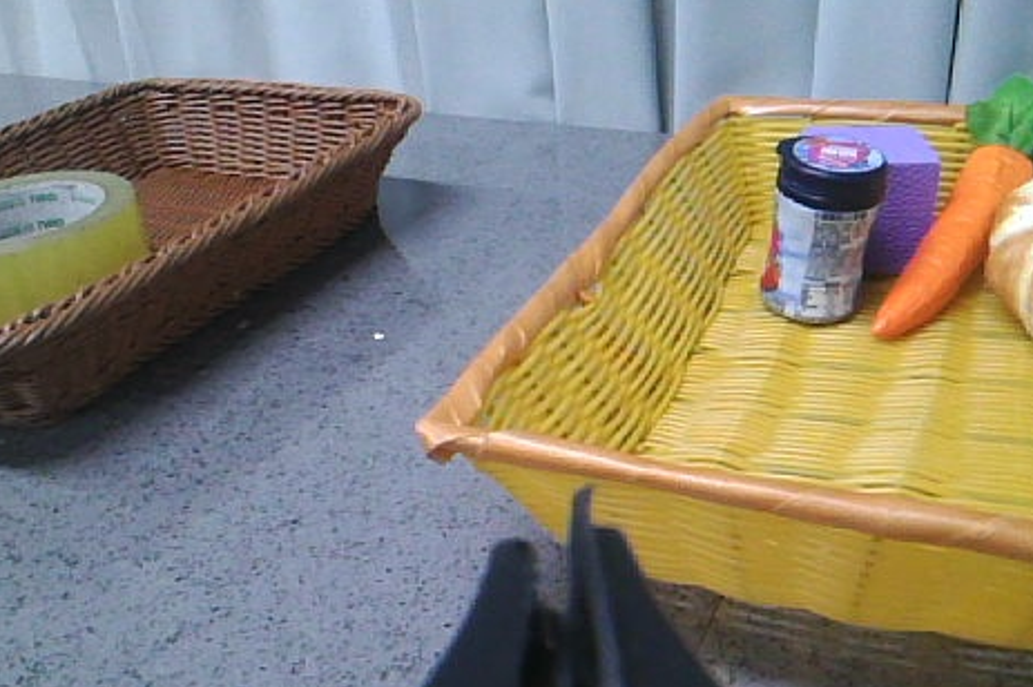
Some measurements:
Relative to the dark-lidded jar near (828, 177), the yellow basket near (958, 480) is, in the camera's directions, 3 centimetres to the right, 12 centimetres down and 7 centimetres back.
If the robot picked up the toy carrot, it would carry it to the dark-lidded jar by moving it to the left in the frame.
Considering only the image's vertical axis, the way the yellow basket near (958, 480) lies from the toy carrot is down.
